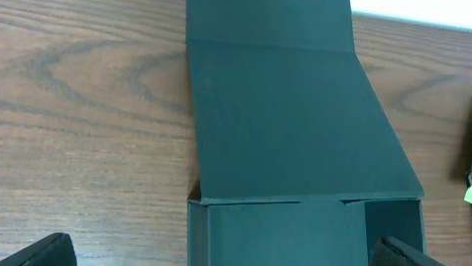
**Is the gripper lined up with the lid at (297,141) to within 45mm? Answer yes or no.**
no

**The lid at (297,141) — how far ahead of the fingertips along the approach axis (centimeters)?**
around 18.4cm

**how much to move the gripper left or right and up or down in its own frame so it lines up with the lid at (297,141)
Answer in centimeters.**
right 7.0cm, then down 5.6cm

